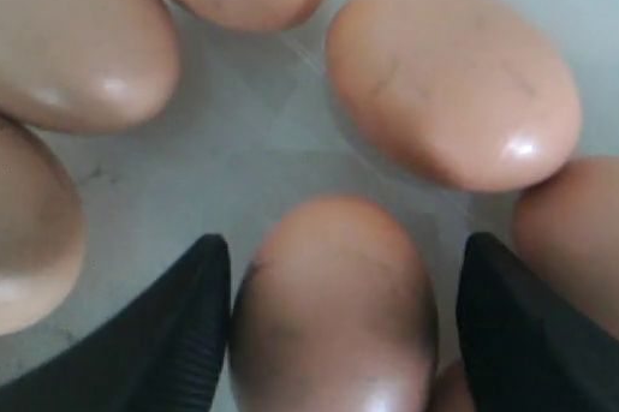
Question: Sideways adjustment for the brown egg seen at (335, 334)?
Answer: 3 millimeters left

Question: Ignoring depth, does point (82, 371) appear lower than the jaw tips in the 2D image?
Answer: yes

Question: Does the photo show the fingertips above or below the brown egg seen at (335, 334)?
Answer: above

